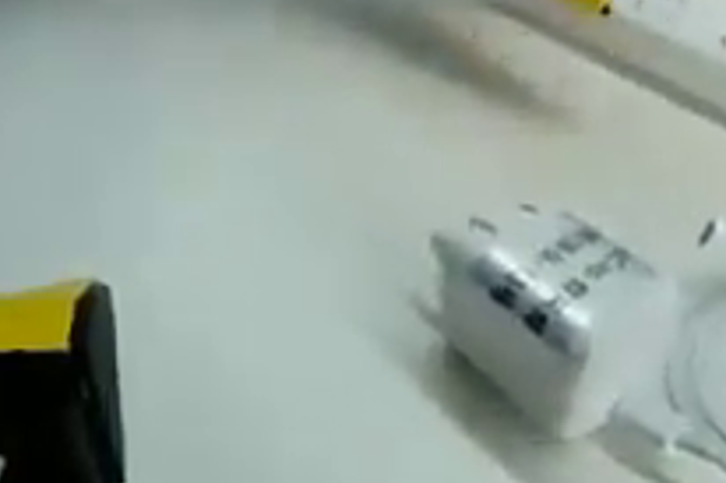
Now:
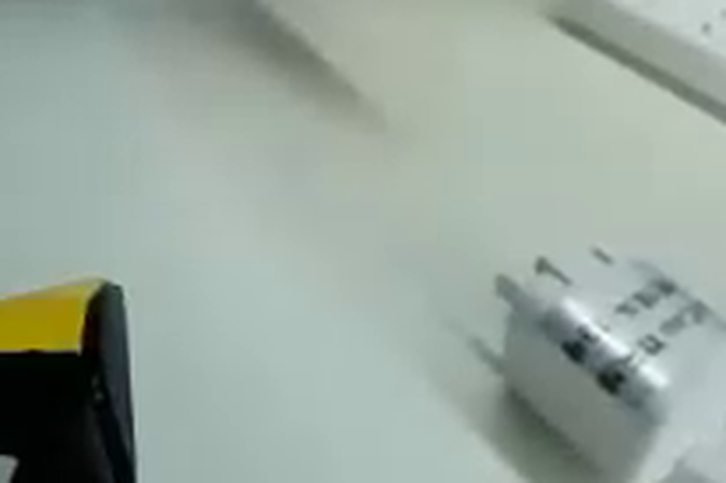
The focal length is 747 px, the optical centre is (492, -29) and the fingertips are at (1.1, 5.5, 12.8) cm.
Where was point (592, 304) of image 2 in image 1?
[518, 252]
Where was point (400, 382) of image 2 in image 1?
[343, 340]
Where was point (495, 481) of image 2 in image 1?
[435, 431]
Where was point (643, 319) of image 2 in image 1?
[567, 264]
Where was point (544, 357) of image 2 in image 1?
[477, 308]
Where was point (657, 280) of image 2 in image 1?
[581, 229]
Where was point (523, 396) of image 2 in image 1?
[459, 348]
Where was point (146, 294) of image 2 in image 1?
[123, 287]
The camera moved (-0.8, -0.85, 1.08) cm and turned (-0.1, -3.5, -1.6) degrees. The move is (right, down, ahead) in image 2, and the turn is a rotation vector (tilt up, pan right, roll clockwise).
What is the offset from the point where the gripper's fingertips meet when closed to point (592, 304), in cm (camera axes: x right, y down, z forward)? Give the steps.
In image 1: (518, 252)
Lens distortion: too large to triangulate
Depth ≈ 14.6 cm
Right of the camera ≈ 2.1 cm
Down from the camera ≈ 7.1 cm
Offset = (right, down, depth) - fingertips = (2.1, 7.1, 14.6) - (1.1, 5.5, 12.8) = (1.0, 1.6, 1.8) cm
Would the fingertips close on that exact spot? no
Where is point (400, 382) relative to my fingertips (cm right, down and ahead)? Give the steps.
In image 1: (343, 340)
Lens distortion: too large to triangulate
Depth ≈ 16.0 cm
Right of the camera ≈ -2.2 cm
Down from the camera ≈ 10.0 cm
Offset = (right, down, depth) - fingertips = (-2.2, 10.0, 16.0) - (1.1, 5.5, 12.8) = (-3.3, 4.5, 3.2) cm
Would the fingertips close on that exact spot? no
